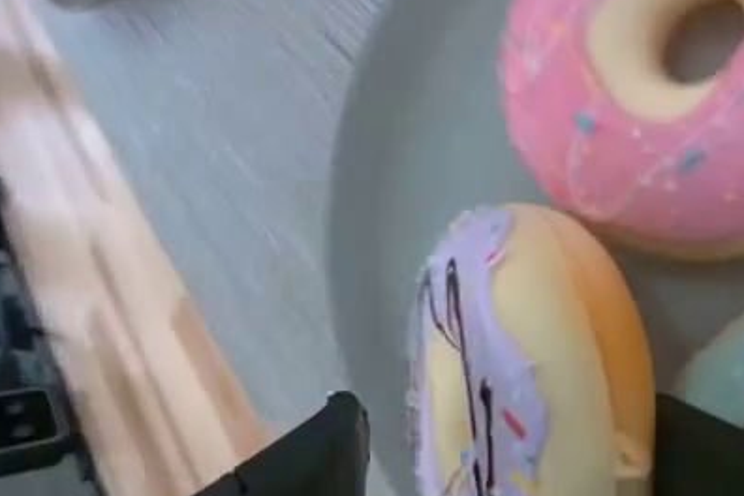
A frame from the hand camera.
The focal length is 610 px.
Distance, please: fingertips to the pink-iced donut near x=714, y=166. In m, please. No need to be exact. About 0.06 metres
